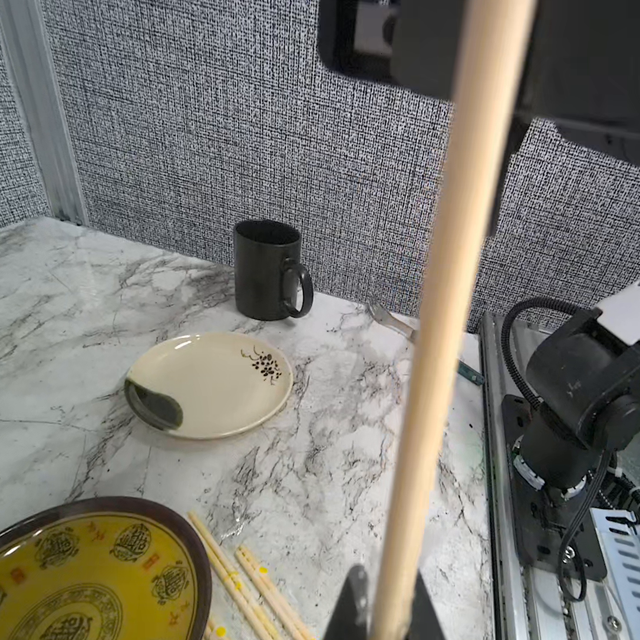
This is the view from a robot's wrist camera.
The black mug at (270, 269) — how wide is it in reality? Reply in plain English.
8.7 centimetres wide.

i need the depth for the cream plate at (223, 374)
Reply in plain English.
It's roughly 39.8 centimetres from the lens.

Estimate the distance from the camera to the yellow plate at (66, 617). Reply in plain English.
Close to 22.3 centimetres.

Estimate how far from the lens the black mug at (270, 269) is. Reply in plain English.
The black mug at (270, 269) sits about 46.6 centimetres away.

